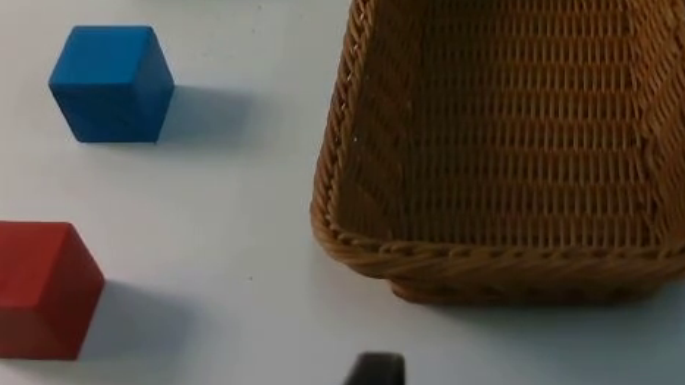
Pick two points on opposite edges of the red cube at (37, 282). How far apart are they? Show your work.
Physical size ≈ 6.6 cm
Edges: (37, 222), (37, 357)
Size in pixels = 357 - 222 = 135 px
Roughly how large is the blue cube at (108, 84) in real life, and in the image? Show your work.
Physical size ≈ 7.5 cm
Edges: (49, 84), (173, 84)
Size in pixels = 173 - 49 = 124 px
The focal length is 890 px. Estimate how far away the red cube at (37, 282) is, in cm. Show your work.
Distance = focal length * physical size / size in pixels = 890 * 6.6 / 135 = 43.5 cm
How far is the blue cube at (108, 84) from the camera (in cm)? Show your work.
Distance = focal length * physical size / size in pixels = 890 * 7.5 / 124 = 53.8 cm
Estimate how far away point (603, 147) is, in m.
0.51
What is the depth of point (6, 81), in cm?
58.8
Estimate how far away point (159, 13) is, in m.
0.62
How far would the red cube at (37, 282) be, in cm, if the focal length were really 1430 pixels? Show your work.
Distance = focal length * physical size / size in pixels = 1430 * 6.6 / 135 = 69.9 cm
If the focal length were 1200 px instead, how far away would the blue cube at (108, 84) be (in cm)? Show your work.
Distance = focal length * physical size / size in pixels = 1200 * 7.5 / 124 = 72.6 cm
